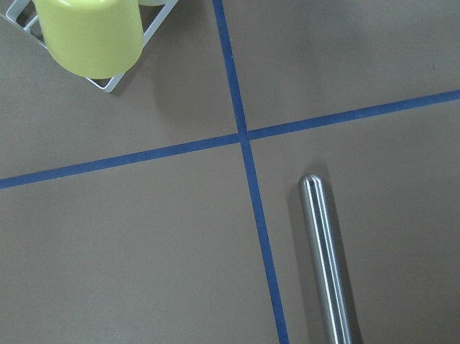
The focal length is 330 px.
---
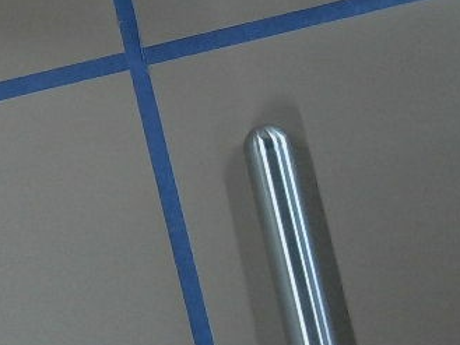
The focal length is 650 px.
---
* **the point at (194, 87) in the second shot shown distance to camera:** 34.3 cm
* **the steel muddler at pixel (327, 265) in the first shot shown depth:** 32.4 cm
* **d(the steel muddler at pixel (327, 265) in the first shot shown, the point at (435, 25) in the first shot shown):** 26.9 cm
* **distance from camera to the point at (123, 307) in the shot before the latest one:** 34.2 cm
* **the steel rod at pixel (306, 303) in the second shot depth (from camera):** 33.9 cm
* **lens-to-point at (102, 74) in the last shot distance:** 33.8 cm
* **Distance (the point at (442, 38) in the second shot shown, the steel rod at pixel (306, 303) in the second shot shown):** 15.7 cm
